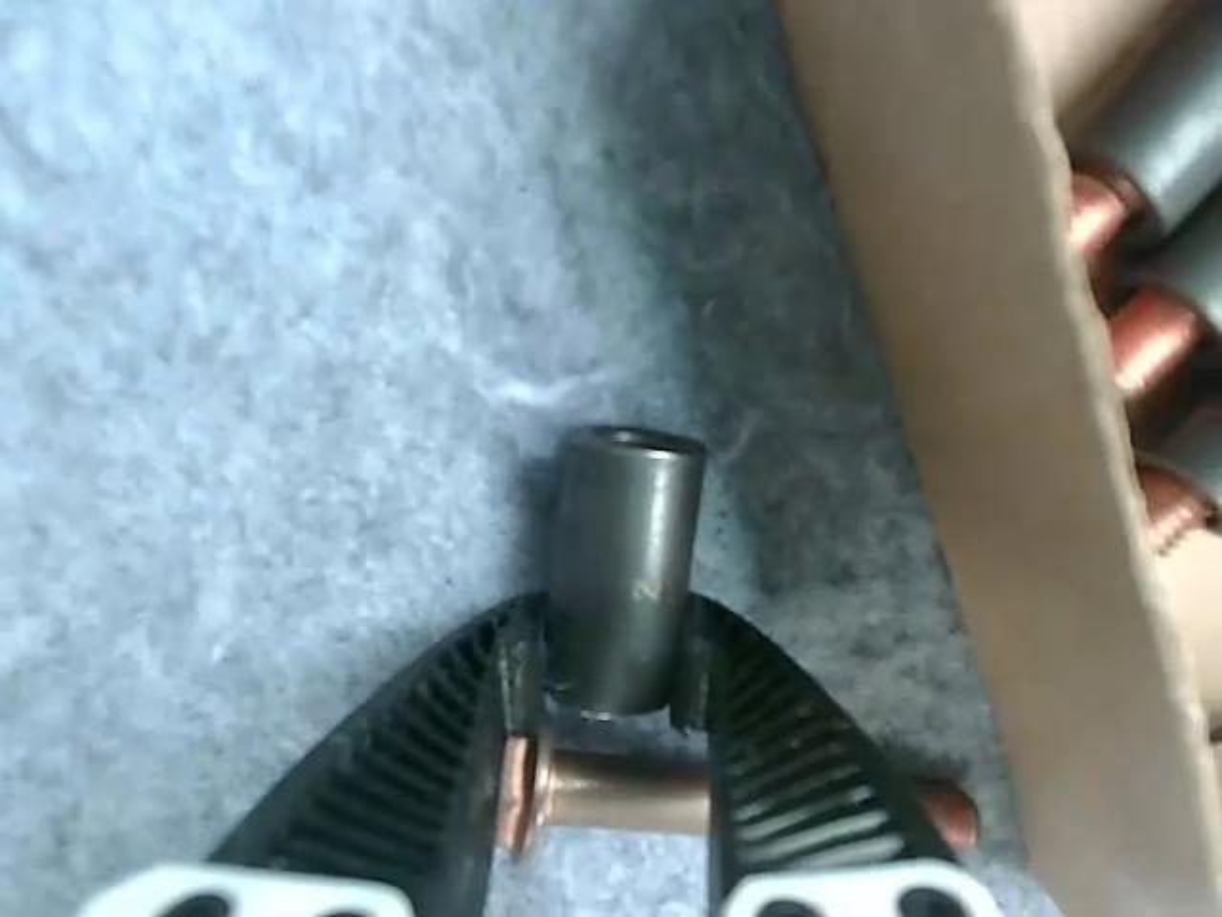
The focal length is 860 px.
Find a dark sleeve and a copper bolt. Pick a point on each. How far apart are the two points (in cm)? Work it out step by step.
Dark sleeve: pixel (627, 533), depth ≈ 10.2 cm
Copper bolt: pixel (631, 788), depth ≈ 11.9 cm
Offset across the image ≈ 3.6 cm
Depth offset = 11.9 - 10.2 = 1.7 cm
Distance = √(offset across the image² + depth offset²) = √(3.6² + 1.7²) = 4.0 cm
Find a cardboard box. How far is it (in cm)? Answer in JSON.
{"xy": [953, 383], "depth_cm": 9.7}
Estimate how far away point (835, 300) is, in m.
0.114
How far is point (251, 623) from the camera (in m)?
0.116
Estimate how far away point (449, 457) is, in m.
0.114
